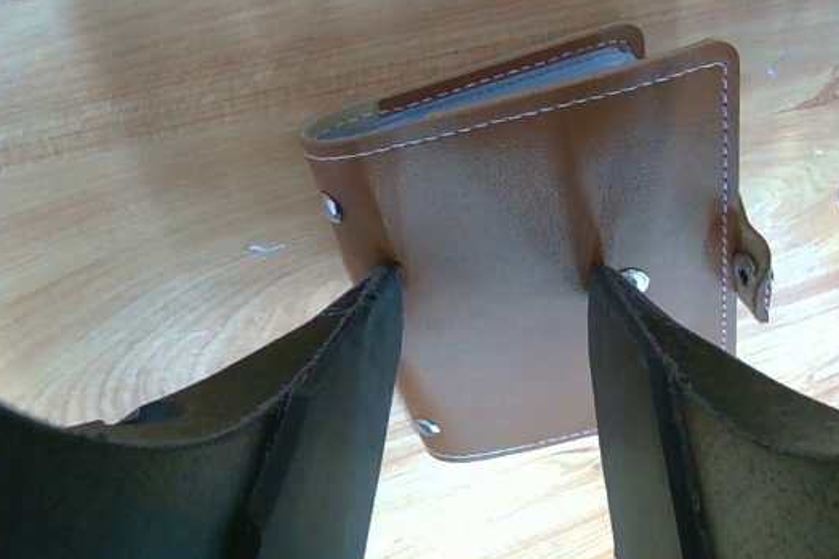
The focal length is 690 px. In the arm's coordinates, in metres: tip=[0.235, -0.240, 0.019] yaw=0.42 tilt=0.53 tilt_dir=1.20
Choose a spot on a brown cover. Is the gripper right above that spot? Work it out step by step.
Brown cover: pixel (566, 176)
Going straight down, the gripper lands at: (489, 276)
Offset right in the picture ≈ 0.013 m
Offset up in the picture ≈ 0.025 m
Picture right, in the arm's axes = (cos(yaw), sin(yaw)) = (cos(0.42), sin(0.42)) = (0.913, 0.408)
Picture up, in the arm's axes = (-sin(yaw), cos(yaw)) = (-0.408, 0.913)
Move = offset right * picture right + offset up * picture up = 0.013 * (0.913, 0.408) + 0.025 * (-0.408, 0.913) = (0.002, 0.028) m
New position = tip + move = (0.235, -0.240) + (0.002, 0.028) = (0.237, -0.212) m
Length of the move = sqrt(0.002^2 + 0.028^2) = 0.028 m
Lined up (within 0.02 m)? 0.028 >= 0.02, so no
